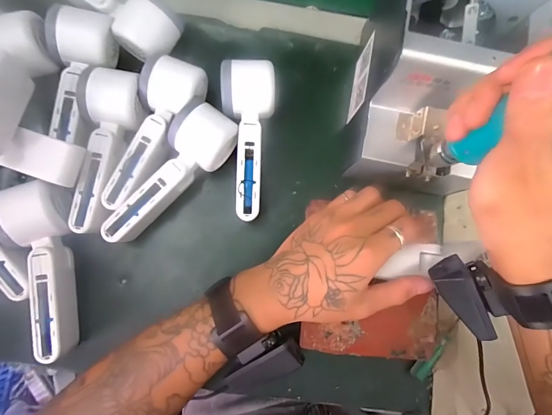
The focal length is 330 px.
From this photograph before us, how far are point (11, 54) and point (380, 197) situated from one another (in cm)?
36.6

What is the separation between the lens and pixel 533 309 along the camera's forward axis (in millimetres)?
224

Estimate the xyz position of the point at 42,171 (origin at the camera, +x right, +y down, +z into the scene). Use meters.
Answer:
(-0.211, -0.033, 0.296)

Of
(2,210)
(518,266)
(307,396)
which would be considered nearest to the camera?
(518,266)

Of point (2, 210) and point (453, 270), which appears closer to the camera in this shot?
point (453, 270)

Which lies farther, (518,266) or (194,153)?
(194,153)

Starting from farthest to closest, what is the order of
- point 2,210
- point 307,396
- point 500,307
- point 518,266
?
1. point 307,396
2. point 2,210
3. point 500,307
4. point 518,266

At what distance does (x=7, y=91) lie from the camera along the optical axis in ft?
0.96

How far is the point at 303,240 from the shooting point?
0.937 feet

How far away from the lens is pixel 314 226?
293mm

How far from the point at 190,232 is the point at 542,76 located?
1.050 ft

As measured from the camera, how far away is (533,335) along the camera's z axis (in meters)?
0.24

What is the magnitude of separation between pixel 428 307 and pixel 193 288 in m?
0.24

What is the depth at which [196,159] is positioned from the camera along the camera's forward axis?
12.99 inches

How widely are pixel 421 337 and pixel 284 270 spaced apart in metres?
0.15

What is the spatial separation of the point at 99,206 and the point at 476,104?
12.81 inches

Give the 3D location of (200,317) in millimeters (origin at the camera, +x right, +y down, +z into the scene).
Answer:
(-65, 95, 282)

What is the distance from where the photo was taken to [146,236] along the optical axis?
0.36 metres

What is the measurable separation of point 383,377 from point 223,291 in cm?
20.0

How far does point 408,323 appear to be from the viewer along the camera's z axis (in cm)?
31.5

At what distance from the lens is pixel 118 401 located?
0.868 feet

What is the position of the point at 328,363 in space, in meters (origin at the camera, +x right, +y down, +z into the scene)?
(0.055, 0.163, 0.342)
